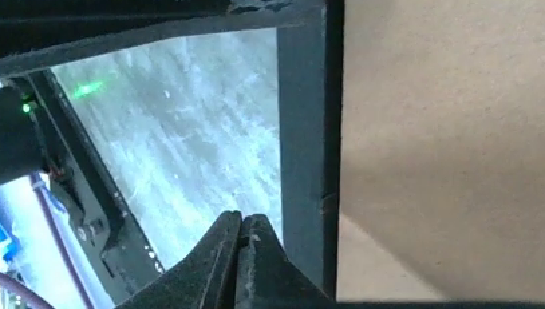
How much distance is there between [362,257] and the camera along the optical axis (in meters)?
0.161

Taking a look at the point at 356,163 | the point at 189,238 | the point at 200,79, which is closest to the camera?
the point at 356,163

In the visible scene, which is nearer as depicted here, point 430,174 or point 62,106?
point 430,174

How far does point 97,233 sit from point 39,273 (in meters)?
0.325

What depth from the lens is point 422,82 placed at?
12.2 centimetres

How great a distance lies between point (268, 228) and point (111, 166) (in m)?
0.244

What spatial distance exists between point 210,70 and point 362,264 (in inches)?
3.94

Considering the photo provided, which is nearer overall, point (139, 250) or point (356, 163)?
point (356, 163)

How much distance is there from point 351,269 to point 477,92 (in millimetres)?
72

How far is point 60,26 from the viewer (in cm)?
9.8

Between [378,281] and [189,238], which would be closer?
[378,281]

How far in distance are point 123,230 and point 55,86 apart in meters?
0.104

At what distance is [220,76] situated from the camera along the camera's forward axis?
0.722 feet

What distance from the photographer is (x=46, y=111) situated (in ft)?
1.239

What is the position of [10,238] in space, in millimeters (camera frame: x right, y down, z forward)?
(-315, 101, 692)

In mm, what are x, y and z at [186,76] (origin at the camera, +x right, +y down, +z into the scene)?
(-36, -32, 240)

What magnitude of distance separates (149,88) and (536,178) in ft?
0.651

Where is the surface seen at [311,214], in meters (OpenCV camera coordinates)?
(0.011, 0.017, 0.164)

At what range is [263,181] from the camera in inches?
8.76

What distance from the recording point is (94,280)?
478mm

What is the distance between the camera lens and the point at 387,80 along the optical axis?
129mm

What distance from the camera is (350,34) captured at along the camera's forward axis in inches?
5.20

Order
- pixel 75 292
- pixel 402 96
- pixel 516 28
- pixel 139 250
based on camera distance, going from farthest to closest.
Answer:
pixel 75 292 → pixel 139 250 → pixel 402 96 → pixel 516 28
